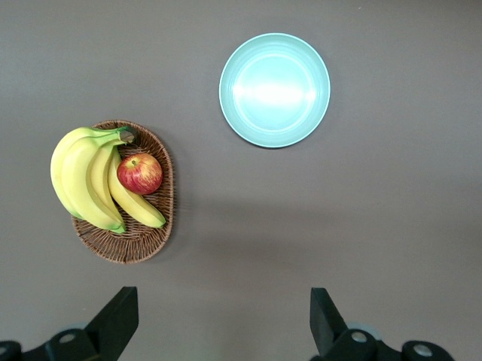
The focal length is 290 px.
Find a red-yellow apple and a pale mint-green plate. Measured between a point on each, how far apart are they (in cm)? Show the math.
Red-yellow apple: pixel (139, 171), depth ≈ 50.8 cm
Pale mint-green plate: pixel (275, 79), depth ≈ 53.4 cm
Difference in the image plane ≈ 29.3 cm
Depth difference = 53.4 - 50.8 = 2.6 cm
Total distance = sqrt(difference in the image plane^2 + depth difference^2) = sqrt(29.3^2 + 2.6^2) = 29.4 cm
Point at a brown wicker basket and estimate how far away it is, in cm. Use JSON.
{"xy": [134, 246], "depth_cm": 59.1}
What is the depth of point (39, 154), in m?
0.587
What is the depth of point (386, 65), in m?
0.524
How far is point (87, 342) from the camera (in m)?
0.101
